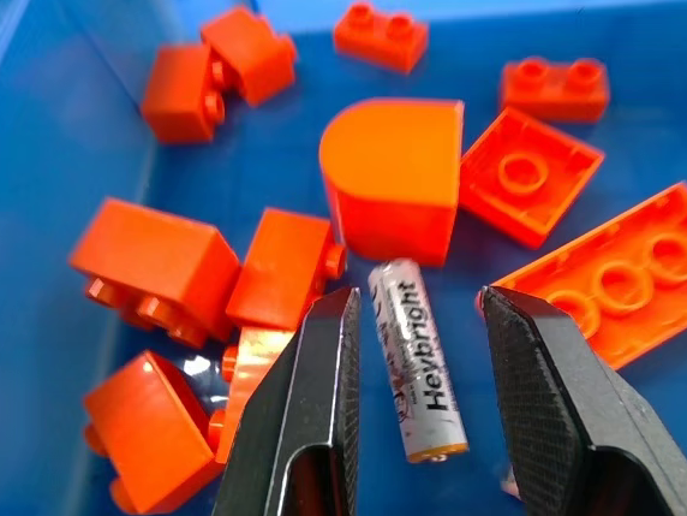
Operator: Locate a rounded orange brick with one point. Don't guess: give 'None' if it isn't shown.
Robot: (x=393, y=175)
